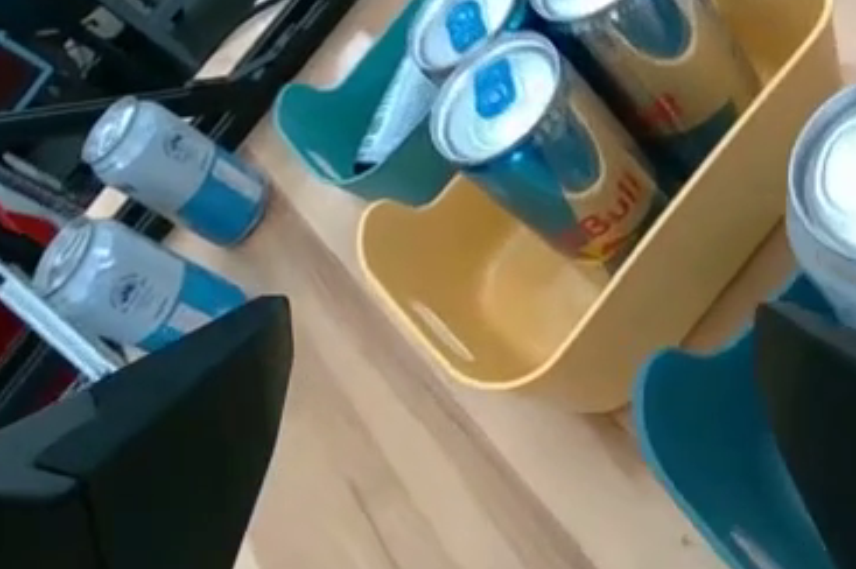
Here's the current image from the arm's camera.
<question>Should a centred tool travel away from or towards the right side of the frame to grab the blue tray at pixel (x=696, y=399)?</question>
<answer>towards</answer>
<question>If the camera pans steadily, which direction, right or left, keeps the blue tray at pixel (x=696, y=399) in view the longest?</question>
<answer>right</answer>
